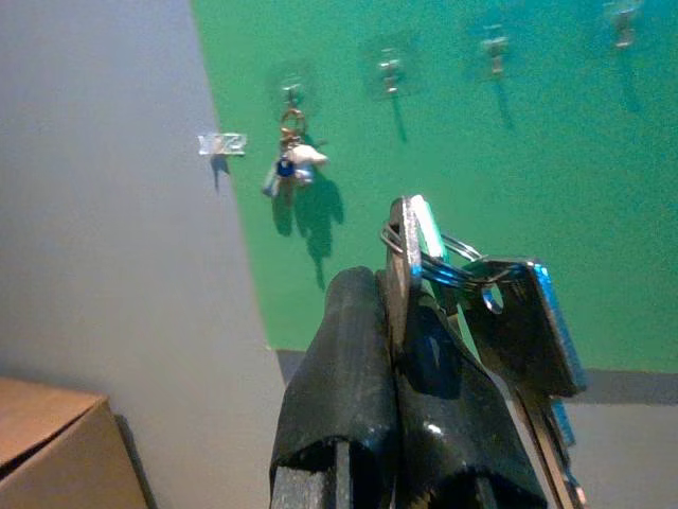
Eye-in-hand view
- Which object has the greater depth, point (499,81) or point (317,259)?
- Point (317,259)
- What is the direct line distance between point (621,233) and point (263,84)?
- Approximately 33.7 cm
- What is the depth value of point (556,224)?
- Approximately 36.3 cm
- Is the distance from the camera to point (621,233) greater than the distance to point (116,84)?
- Nope
